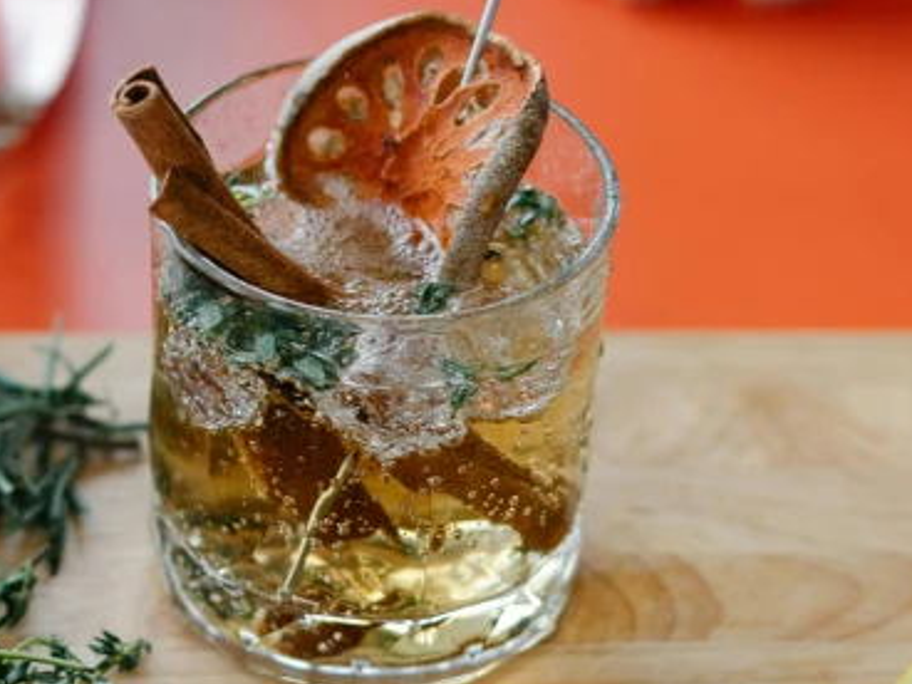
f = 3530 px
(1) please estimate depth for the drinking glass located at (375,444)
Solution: 58.7 centimetres
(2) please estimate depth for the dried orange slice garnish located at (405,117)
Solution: 62.0 centimetres
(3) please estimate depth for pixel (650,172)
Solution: 78.2 centimetres
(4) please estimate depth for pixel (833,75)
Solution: 82.4 centimetres
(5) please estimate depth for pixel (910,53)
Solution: 83.4 centimetres
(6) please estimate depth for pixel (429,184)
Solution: 61.8 centimetres
